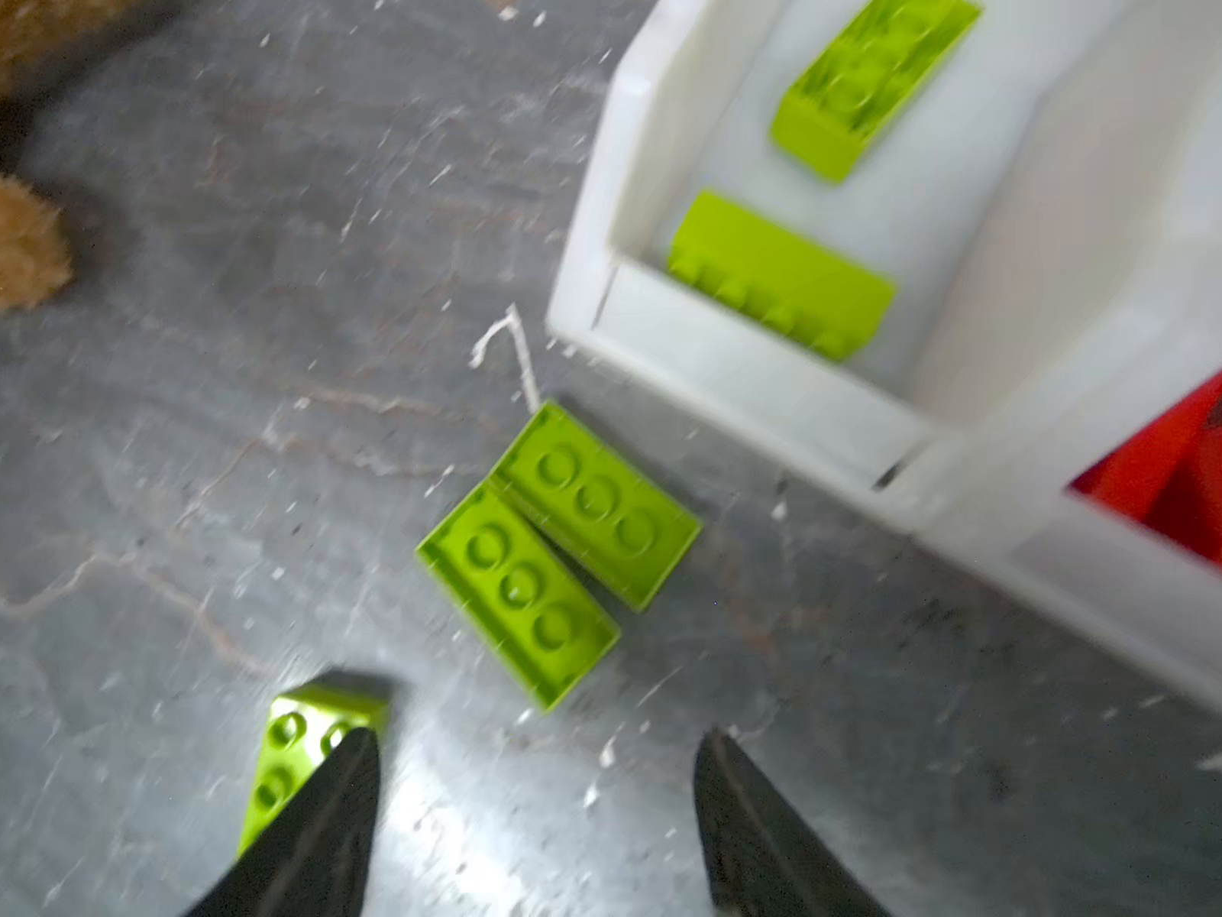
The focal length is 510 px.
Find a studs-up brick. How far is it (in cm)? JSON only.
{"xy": [879, 62], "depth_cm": 17.3}
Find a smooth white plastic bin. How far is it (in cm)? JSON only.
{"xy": [1072, 202], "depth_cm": 12.7}
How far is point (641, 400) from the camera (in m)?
0.18
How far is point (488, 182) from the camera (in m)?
0.21
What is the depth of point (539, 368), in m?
0.19
